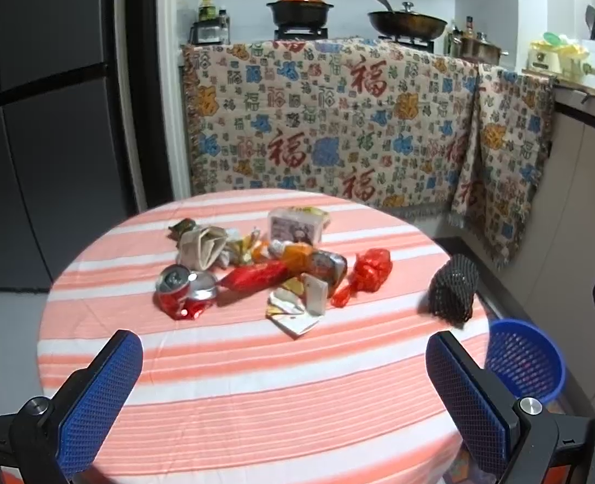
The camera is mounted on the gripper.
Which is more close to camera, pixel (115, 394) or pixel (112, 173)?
pixel (115, 394)
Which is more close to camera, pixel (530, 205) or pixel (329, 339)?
pixel (329, 339)
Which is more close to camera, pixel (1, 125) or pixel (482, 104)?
pixel (1, 125)
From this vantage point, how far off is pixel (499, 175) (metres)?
0.946m
